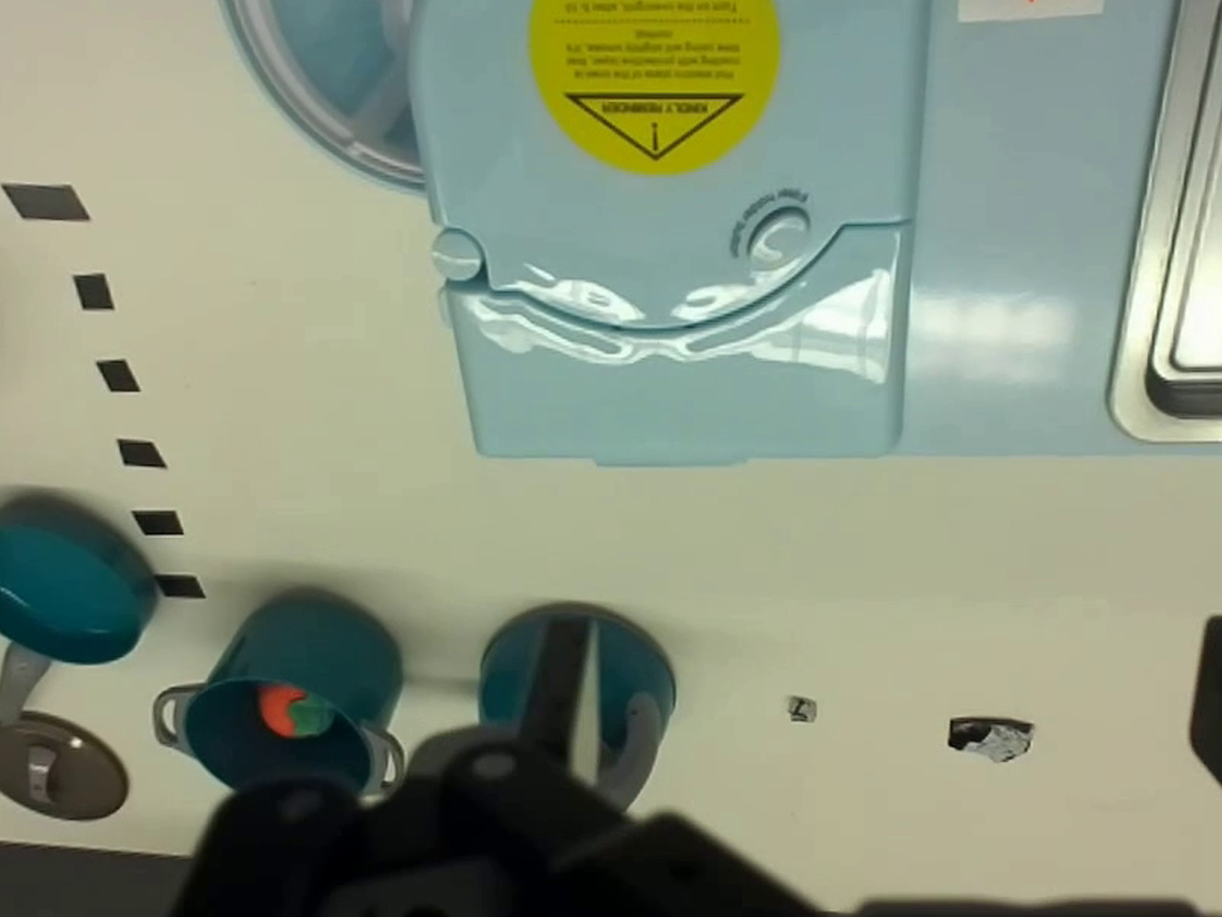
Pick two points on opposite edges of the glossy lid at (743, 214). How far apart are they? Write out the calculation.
Actual size ≈ 14.0 cm
Endpoints: (434, 214), (913, 214)
Apparent size = 913 − 434 = 479 px
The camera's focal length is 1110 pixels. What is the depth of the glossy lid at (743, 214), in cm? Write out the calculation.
Distance = focal length × actual size / apparent size = 1110 × 14.0 / 479 = 32.4 cm
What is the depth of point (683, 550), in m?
0.669
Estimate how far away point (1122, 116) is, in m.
0.294
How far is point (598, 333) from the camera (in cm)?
34.6
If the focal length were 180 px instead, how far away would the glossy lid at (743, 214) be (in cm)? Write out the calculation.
Distance = focal length × actual size / apparent size = 180 × 14.0 / 479 = 5.3 cm
